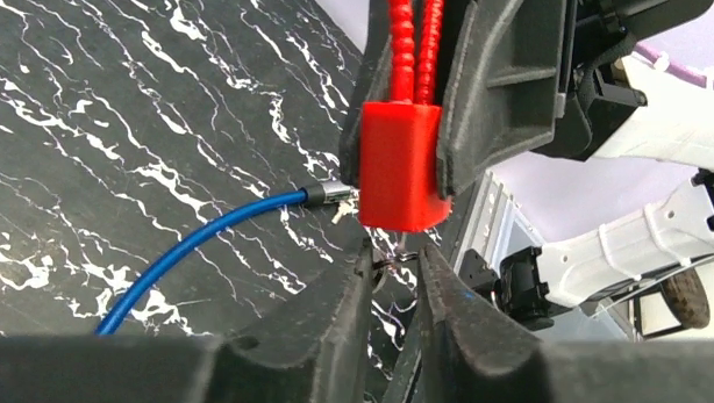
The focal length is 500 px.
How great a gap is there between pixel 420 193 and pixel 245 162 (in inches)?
17.26

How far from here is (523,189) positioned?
0.868 meters

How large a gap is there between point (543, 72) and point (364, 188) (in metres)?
0.083

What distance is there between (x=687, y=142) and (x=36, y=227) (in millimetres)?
465

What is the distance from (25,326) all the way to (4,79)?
19.6cm

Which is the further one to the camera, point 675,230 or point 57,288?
point 675,230

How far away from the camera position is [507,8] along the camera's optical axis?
0.442ft

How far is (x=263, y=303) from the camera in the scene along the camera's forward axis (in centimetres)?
48.2

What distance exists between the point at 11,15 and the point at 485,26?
1.494 ft

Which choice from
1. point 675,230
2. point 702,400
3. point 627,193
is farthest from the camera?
point 627,193

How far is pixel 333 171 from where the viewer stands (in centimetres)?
61.8

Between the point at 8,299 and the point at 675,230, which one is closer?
the point at 8,299

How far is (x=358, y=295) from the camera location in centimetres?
10.2

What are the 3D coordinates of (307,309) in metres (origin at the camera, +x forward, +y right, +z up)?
(0.093, -0.009, -0.020)

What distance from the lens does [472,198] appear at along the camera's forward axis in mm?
803

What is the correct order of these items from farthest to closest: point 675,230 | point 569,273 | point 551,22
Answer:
point 569,273 > point 675,230 > point 551,22

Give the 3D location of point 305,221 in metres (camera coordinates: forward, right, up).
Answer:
(0.555, -0.054, -0.021)

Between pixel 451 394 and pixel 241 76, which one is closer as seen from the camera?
pixel 451 394

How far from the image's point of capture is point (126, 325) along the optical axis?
39.8 cm

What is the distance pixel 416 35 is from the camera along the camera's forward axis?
0.142m

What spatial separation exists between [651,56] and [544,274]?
30.0 centimetres

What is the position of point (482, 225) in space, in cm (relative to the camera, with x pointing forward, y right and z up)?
(79.1, 20.1, -3.9)

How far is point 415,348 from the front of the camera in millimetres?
586
